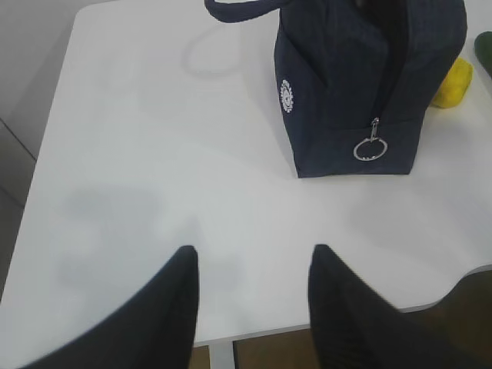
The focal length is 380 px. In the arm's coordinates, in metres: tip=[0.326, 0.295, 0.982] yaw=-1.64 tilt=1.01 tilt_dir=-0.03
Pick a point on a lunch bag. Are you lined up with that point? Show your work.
Lunch bag: at (361, 84)
Spot straight below the gripper: below the picture
Error right in the picture ≈ 0.082 m
Error up in the picture ≈ 0.197 m
Picture right, in the arm's axes = (cos(yaw), sin(yaw)) = (cos(-1.64), sin(-1.64)) = (-0.069, -0.998)
Picture up, in the arm's axes = (-sin(yaw), cos(yaw)) = (0.998, -0.069)
Move = error right × picture right + error up × picture up = 0.082 × (-0.069, -0.998) + 0.197 × (0.998, -0.069) = (0.191, -0.095) m
New position = tip + move = (0.326, 0.295) + (0.191, -0.095) = (0.517, 0.200) m
Length of the move = √(0.191² + (-0.095)²) = 0.213 m
Lined up (within 0.02 m)? 0.213 ≥ 0.02, so no
